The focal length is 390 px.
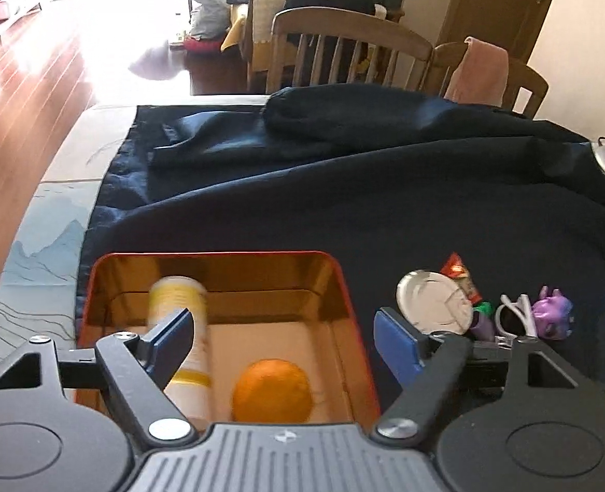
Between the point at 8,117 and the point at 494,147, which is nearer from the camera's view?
the point at 494,147

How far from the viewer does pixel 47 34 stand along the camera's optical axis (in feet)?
7.994

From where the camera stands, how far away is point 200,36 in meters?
2.153

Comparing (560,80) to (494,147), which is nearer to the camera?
(494,147)

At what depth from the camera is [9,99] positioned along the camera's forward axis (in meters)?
1.757

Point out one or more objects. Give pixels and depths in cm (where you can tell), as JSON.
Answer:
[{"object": "round lid", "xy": [434, 302], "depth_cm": 33.2}, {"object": "yellow-banded tube", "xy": [200, 352]}, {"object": "orange", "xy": [271, 391], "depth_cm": 22.3}]

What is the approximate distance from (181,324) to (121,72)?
2.523m

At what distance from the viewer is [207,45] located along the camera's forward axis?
7.146 ft

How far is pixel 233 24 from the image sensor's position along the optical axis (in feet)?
6.461

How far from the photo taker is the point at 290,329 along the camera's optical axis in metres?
0.320

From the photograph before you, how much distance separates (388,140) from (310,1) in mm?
1472

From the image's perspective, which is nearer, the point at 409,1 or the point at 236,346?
the point at 236,346

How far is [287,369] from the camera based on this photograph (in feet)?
0.771

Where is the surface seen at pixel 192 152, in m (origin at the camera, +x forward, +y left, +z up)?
(0.420, 0.124, 0.106)

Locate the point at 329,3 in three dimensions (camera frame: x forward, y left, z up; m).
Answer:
(1.576, -0.143, 1.138)

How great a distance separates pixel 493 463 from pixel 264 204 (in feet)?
1.114

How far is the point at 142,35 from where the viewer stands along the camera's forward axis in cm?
252.7

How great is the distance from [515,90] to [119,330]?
125.8 cm
